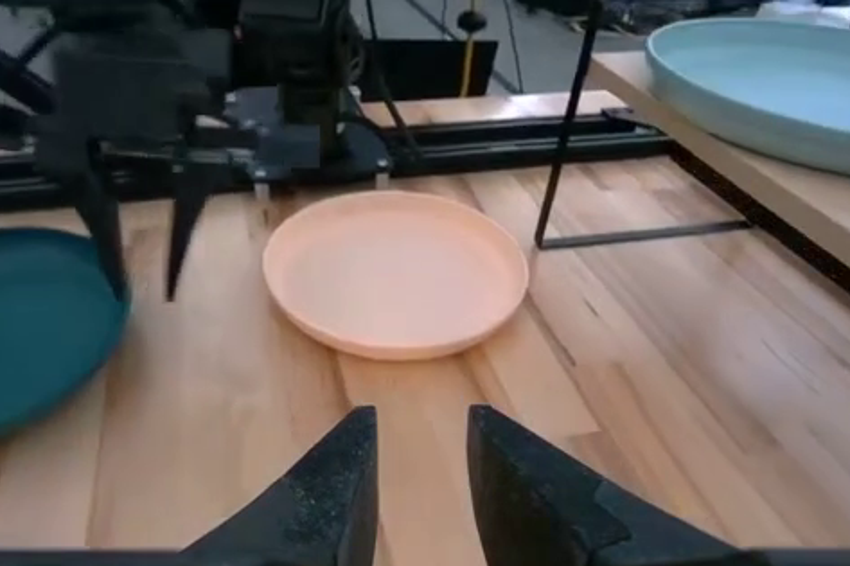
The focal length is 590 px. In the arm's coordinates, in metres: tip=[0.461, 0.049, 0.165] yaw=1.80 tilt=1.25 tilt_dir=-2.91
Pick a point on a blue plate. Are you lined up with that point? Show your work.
Blue plate: at (827, 97)
Spot straight below the gripper: below the image
Offset right in the image ≈ 0.235 m
Offset up in the image ≈ 0.253 m
Image right, in the arm's axes = (cos(yaw), sin(yaw)) = (cos(1.80), sin(1.80)) = (-0.227, 0.974)
Image up, in the arm's axes = (-sin(yaw), cos(yaw)) = (-0.974, -0.227)
Move = offset right * image right + offset up * image up = 0.235 * (-0.227, 0.974) + 0.253 * (-0.974, -0.227) = (-0.300, 0.171) m
Goal = tip + move = (0.461, 0.049) + (-0.300, 0.171) = (0.161, 0.220) m
Length of the move = sqrt((-0.300)^2 + 0.171^2) = 0.345 m
Lined up (within 0.02 m)? 0.345 >= 0.02, so no
